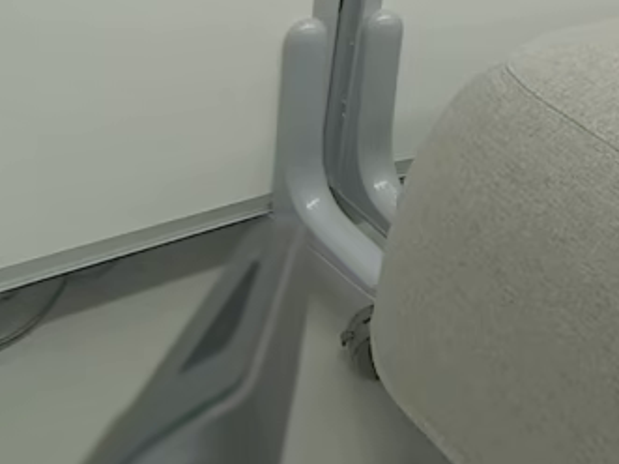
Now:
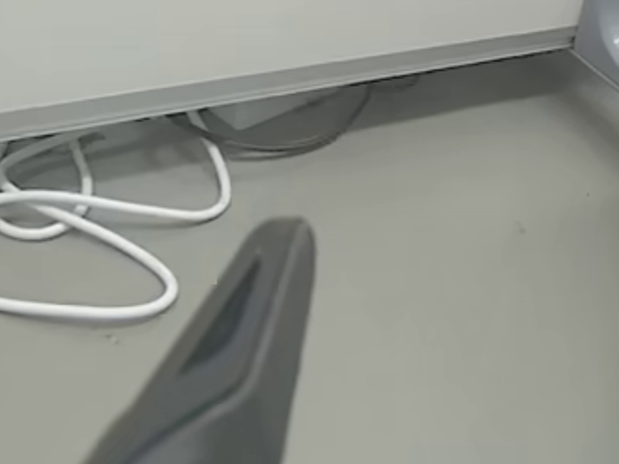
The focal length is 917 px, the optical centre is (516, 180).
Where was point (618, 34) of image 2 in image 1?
[308, 199]
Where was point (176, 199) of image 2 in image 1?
out of view
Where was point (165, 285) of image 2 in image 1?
out of view
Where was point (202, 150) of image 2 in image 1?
out of view
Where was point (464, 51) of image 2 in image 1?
[154, 233]
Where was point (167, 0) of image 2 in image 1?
out of view
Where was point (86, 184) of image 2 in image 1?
out of view
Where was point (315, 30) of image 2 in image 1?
out of view
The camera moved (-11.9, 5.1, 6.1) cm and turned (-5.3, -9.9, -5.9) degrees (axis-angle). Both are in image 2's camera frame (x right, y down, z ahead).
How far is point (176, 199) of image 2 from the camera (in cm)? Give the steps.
Same point in image 1: out of view, so can't triangulate
Estimated depth ≈ 62.2 cm
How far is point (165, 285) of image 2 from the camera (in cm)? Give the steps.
Same point in image 1: out of view, so can't triangulate
Estimated depth ≈ 56.1 cm
